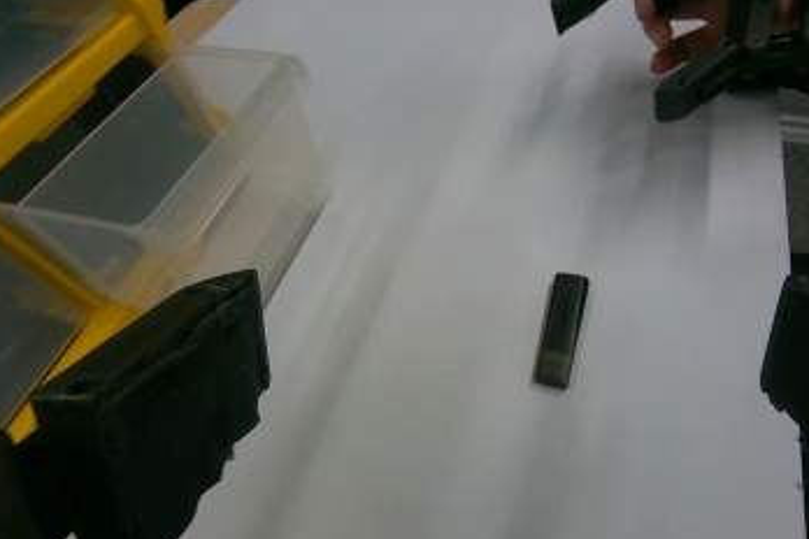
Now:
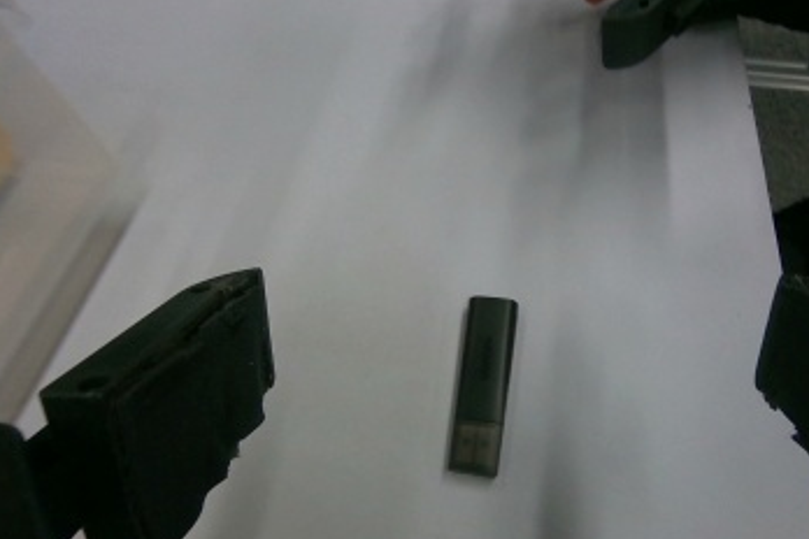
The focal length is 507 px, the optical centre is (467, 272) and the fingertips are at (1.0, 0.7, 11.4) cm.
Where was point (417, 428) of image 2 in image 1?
[513, 354]
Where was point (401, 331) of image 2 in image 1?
[505, 293]
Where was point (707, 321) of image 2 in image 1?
[727, 305]
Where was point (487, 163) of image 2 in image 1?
[569, 186]
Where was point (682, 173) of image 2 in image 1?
[719, 201]
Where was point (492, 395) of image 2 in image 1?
[567, 335]
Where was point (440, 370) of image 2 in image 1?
[531, 320]
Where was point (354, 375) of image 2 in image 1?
[471, 319]
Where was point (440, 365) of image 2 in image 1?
[531, 317]
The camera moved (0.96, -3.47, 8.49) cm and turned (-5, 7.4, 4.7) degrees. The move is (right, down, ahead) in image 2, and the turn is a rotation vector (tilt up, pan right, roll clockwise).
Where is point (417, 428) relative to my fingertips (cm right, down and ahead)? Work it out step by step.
Match in image 1: (513, 354)
Lens distortion: small
Corrected for the turn = (513, 354) rotated by (5, -7.4, -4.7) degrees = (452, 308)
Disparity in y = 308 - 428 = -120 px
Pixels from centre = 308 - 272 = 36 px
Depth = (focal length × move down - pixels from centre × move ahead) / disparity = (507 × (-3.47) - 36 × 8.49) / (-120) = (-1759.29 - 305.64) / (-120) = -2064.93 / (-120) = 17.2 cm
Right of the camera = (x - centre x) × depth / focal length = (417 - 467) × 17.2 / 507 = -1.7 cm
Down from the camera = (y - centre y) × depth / focal length = (428 - 272) × 17.2 / 507 = 5.3 cm
From the fingertips = (right, down, depth) - fingertips = (-1.7, 5.3, 17.2) - (1.0, 0.7, 11.4) = (-2.7, 4.6, 5.8) cm
Between the fingers? no
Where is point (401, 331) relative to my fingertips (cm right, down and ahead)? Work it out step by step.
Match in image 1: (505, 293)
Lens distortion: small
Corrected for the turn = (505, 293) rotated by (5, -7.4, -4.7) degrees = (439, 248)
Disparity in y = 248 - 331 = -83 px
Pixels from centre = 248 - 272 = -24 px
Depth = (focal length × move down - pixels from centre × move ahead) / disparity = (507 × (-3.47) - (-24) × 8.49) / (-83) = (-1759.29 - (-203.76)) / (-83) = -1555.53 / (-83) = 18.7 cm
Right of the camera = (x - centre x) × depth / focal length = (401 - 467) × 18.7 / 507 = -2.4 cm
Down from the camera = (y - centre y) × depth / focal length = (331 - 272) × 18.7 / 507 = 2.2 cm
From the fingertips = (right, down, depth) - fingertips = (-2.4, 2.2, 18.7) - (1.0, 0.7, 11.4) = (-3.4, 1.5, 7.3) cm
Between the fingers? no
